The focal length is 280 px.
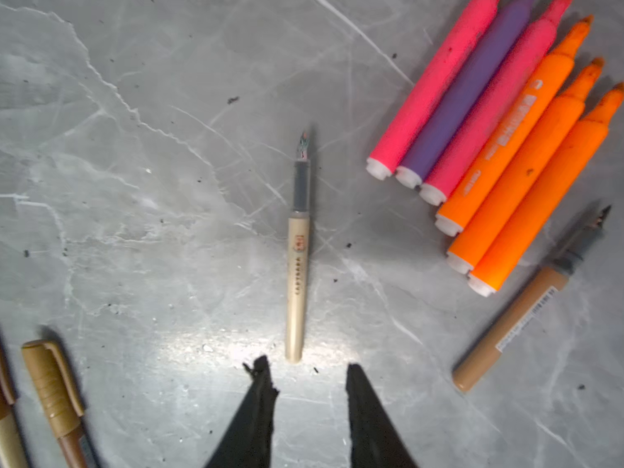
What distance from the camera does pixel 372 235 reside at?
0.544 feet

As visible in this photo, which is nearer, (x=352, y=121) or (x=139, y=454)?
(x=352, y=121)

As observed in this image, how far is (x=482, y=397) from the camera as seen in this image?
174 millimetres

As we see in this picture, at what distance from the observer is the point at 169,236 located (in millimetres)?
170

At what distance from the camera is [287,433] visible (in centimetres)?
18.0

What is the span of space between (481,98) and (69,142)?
0.239 meters

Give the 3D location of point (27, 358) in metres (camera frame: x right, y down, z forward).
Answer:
(-0.173, 0.070, 0.167)

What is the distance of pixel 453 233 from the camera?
0.504 feet

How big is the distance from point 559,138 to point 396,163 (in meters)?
0.080

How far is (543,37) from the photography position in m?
0.140

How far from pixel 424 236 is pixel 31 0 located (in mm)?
270

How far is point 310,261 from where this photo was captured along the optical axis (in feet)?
0.554

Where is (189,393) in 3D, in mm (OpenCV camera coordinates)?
(-78, 95, 179)

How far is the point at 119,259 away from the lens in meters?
0.172

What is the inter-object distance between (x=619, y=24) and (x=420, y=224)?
0.143 meters

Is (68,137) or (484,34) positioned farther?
(68,137)

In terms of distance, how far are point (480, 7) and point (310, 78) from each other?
0.295 ft

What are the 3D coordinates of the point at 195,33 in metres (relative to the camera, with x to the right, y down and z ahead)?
(-0.069, -0.110, 0.157)

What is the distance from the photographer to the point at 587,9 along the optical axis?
0.491ft

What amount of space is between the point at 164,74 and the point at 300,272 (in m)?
0.137
